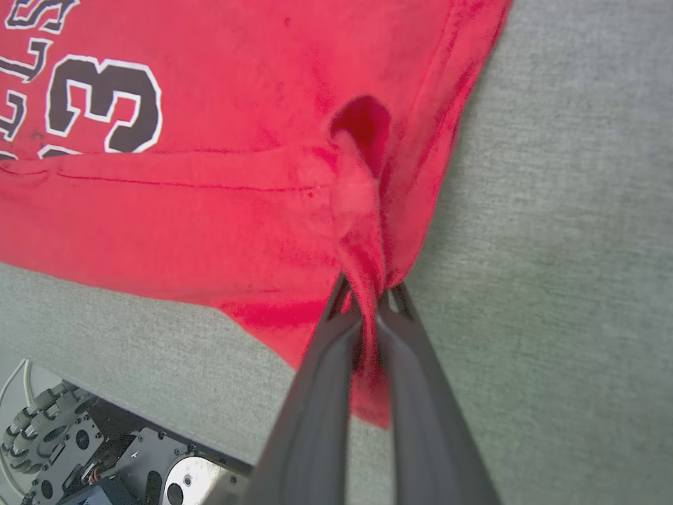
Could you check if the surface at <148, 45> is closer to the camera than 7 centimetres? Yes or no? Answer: no
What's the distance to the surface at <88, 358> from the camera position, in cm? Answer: around 18.9 centimetres
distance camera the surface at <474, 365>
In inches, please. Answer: around 4.7 inches
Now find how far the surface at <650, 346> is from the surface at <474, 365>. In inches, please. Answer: around 2.2 inches
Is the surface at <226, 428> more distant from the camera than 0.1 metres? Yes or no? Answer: yes
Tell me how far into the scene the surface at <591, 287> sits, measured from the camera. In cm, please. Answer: around 10.5 centimetres
